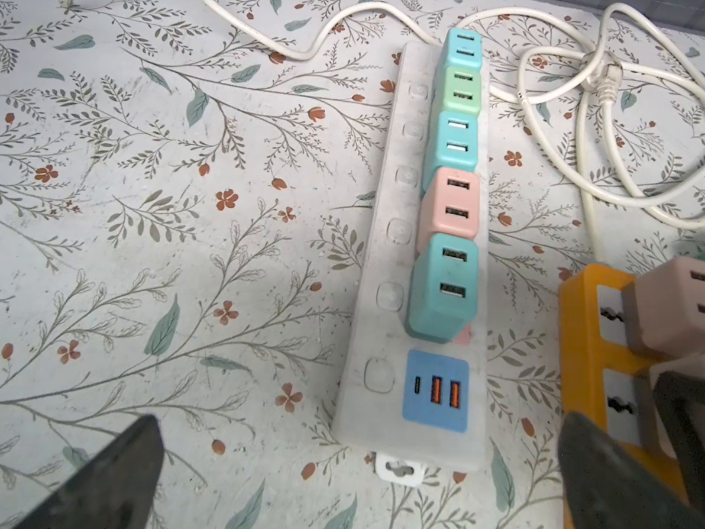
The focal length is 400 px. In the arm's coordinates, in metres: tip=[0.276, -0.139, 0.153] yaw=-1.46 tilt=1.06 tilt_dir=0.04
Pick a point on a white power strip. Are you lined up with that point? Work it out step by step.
White power strip: pixel (394, 234)
Where the gripper would land if it went straight down: (325, 465)
Offset right in the image ≈ 0.037 m
Offset up in the image ≈ 0.117 m
Image right, in the arm's axes = (cos(yaw), sin(yaw)) = (cos(-1.46), sin(-1.46)) = (0.111, -0.994)
Image up, in the arm's axes = (-sin(yaw), cos(yaw)) = (0.994, 0.111)
Move = offset right × image right + offset up × image up = 0.037 × (0.111, -0.994) + 0.117 × (0.994, 0.111) = (0.120, -0.024) m
New position = tip + move = (0.276, -0.139) + (0.120, -0.024) = (0.396, -0.163) m
Length of the move = √(0.120² + (-0.024)²) = 0.122 m
Lined up (within 0.02 m)? 0.122 ≥ 0.02, so no
